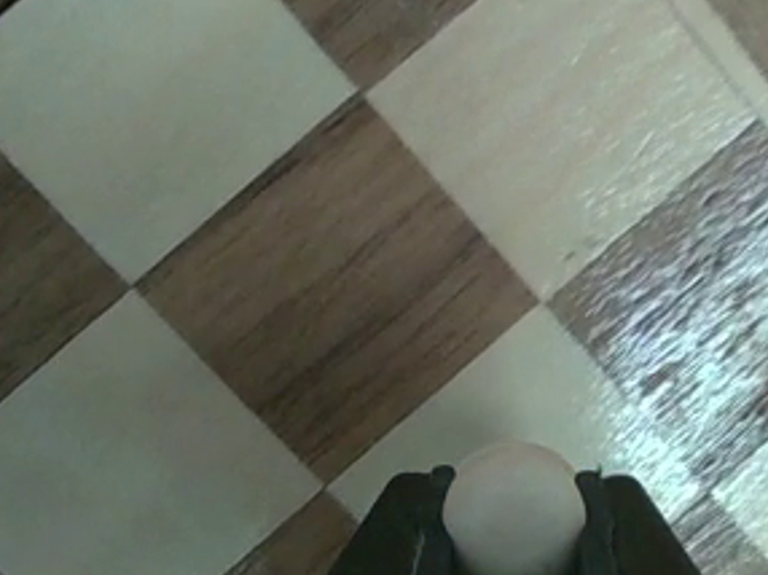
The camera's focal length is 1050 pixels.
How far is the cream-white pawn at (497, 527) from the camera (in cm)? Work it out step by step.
Real size ≈ 1.1 cm
Edges: (447, 527), (581, 527)
Apparent size = 581 − 447 = 134 px
Depth = focal length × real size ÷ apparent size = 1050 × 1.1 ÷ 134 = 8.6 cm
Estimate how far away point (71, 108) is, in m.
0.104
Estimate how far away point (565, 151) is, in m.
0.111
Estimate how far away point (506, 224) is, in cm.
11.2
